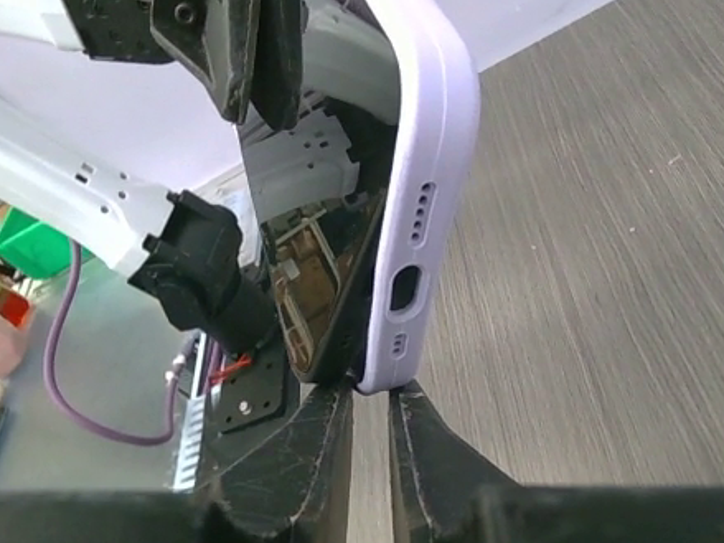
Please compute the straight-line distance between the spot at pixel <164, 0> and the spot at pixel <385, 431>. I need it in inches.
13.0 inches
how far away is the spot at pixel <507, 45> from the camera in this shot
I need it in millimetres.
718 millimetres
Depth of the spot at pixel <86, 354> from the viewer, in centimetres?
76.6 centimetres
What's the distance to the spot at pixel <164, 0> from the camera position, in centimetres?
21.0 centimetres
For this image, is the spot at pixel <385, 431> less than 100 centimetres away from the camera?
Yep
